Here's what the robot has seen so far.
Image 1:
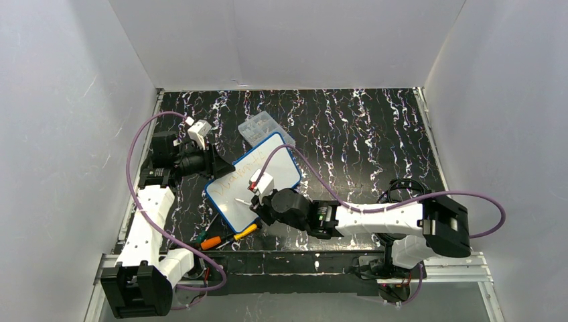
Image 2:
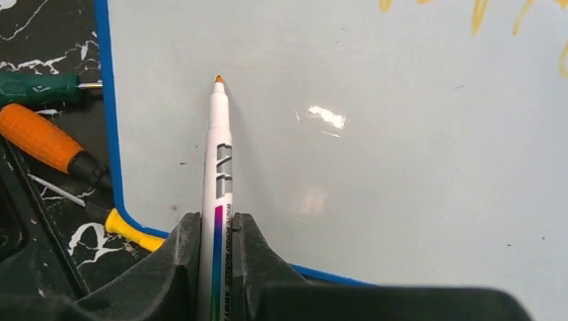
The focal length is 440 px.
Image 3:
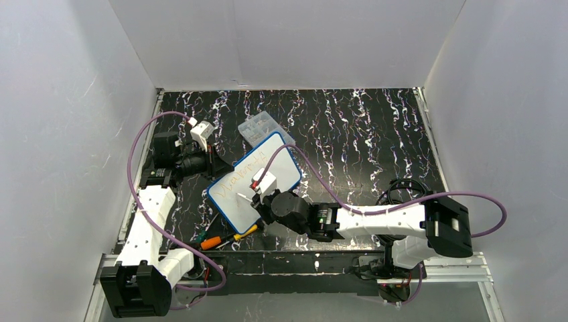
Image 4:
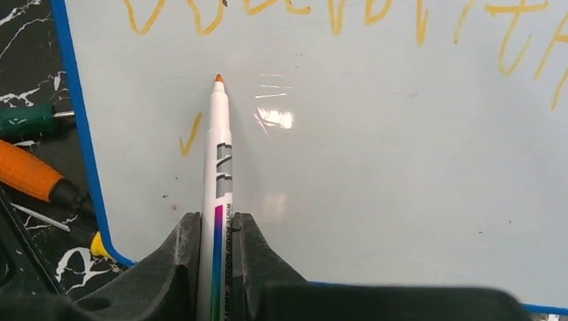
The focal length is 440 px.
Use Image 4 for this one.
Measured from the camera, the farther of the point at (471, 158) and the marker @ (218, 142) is the point at (471, 158).
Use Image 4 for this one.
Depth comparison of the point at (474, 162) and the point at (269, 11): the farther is the point at (474, 162).
